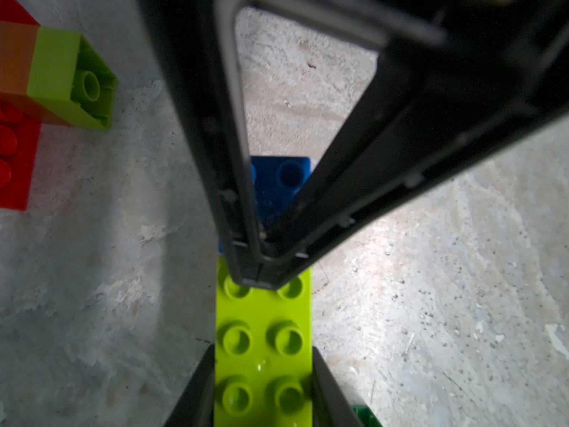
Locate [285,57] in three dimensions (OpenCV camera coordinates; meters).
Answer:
(0.000, -0.088, 0.147)

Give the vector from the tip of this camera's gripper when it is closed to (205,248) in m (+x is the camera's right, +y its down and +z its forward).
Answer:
(-0.035, -0.033, 0.037)

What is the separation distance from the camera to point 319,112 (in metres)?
0.15

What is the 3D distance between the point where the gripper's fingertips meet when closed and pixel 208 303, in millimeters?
48

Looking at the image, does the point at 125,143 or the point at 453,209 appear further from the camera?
the point at 453,209

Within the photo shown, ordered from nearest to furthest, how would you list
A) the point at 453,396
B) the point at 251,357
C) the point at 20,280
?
the point at 251,357, the point at 20,280, the point at 453,396

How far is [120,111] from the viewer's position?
0.429 feet

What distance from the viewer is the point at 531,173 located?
0.17 m

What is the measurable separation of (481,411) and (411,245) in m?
0.10

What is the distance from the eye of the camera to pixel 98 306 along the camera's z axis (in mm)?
120

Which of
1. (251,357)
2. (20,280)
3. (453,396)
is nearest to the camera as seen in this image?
(251,357)

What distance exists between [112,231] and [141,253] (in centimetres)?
2.0

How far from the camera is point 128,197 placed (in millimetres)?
127

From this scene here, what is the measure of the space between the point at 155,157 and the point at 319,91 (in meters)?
0.10

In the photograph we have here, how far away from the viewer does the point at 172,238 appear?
129 mm

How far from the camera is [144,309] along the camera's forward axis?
12.4cm

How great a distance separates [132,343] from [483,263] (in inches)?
8.13

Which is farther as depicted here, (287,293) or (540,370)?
(540,370)

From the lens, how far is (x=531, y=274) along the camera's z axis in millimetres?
159

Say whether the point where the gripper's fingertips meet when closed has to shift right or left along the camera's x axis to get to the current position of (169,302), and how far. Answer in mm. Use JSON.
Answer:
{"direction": "left", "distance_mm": 54}

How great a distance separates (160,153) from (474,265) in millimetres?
195

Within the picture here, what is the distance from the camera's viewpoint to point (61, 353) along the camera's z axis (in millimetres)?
116

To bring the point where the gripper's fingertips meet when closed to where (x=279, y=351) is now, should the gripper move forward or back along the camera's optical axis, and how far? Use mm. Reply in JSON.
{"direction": "back", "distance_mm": 18}

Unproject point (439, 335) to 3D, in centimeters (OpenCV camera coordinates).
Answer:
(8.9, 6.6, 14.7)

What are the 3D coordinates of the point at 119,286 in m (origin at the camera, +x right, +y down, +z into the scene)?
(-0.091, 0.038, 0.123)

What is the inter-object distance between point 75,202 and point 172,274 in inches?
2.61
